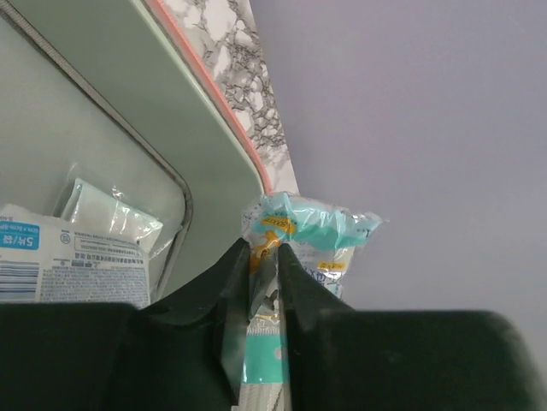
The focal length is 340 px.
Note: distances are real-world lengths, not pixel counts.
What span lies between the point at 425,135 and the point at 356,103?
0.309 feet

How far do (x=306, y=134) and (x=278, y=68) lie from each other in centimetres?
9.6

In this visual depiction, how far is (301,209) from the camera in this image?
14.2 cm

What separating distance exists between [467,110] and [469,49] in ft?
0.218

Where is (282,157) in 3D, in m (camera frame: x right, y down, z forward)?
(0.009, -0.069, 0.447)

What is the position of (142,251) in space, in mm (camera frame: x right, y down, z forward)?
(-83, 26, 207)

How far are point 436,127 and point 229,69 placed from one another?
0.833ft

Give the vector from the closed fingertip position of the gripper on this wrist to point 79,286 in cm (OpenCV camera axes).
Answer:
(-8.8, 1.8, 1.0)

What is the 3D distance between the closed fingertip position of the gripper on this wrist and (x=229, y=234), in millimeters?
105

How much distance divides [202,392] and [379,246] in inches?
20.27

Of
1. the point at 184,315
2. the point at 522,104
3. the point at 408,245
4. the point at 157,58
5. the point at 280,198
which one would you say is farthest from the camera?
the point at 408,245

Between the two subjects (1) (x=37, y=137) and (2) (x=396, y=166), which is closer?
(1) (x=37, y=137)

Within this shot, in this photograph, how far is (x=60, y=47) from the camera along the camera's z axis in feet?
0.571

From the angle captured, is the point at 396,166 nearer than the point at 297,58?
No

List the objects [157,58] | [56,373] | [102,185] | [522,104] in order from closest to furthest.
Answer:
[56,373] < [157,58] < [102,185] < [522,104]

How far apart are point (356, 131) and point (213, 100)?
0.973 ft

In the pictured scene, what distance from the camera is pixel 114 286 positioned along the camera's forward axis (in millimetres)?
178

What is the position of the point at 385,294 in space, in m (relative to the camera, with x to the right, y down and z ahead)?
(0.200, 0.153, 0.606)

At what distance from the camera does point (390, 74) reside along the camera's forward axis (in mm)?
388

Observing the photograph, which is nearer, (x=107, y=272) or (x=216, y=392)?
(x=216, y=392)

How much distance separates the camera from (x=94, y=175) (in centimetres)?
20.1

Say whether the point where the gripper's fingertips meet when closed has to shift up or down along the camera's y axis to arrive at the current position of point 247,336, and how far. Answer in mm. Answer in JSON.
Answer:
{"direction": "down", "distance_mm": 32}

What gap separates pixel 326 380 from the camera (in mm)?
33

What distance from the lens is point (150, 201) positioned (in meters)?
0.241

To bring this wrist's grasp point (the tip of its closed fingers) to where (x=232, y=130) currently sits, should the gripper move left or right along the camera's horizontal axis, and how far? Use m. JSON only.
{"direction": "left", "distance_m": 0.020}

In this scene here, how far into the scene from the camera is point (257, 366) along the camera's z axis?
0.456 feet

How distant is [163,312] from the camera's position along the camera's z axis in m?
0.070
